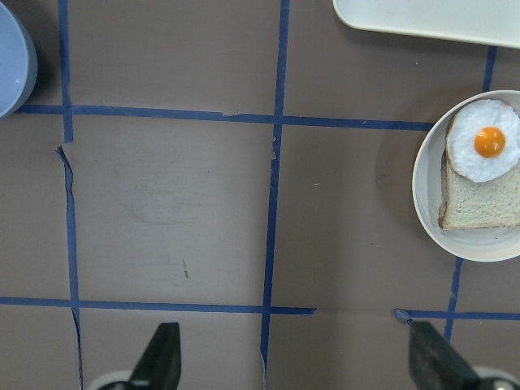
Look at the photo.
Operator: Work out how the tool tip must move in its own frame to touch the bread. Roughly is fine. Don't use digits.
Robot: Twenty-three centimetres to the right, two centimetres up and twenty-nine centimetres forward.
